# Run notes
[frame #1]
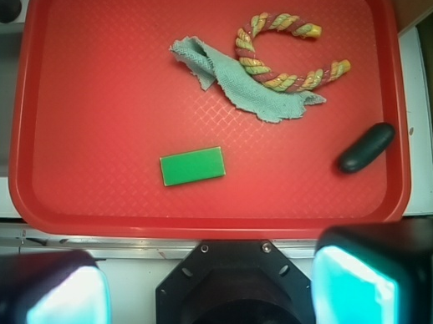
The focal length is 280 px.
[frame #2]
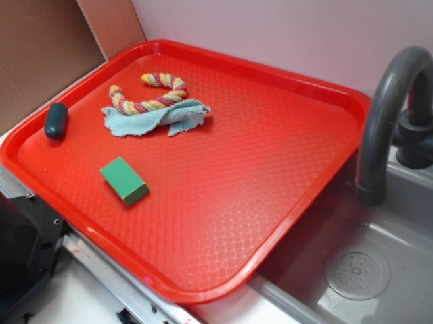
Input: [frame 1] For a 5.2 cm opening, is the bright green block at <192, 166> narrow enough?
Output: Yes.
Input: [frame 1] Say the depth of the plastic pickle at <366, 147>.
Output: 28 cm.
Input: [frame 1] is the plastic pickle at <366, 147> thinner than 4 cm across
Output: Yes.
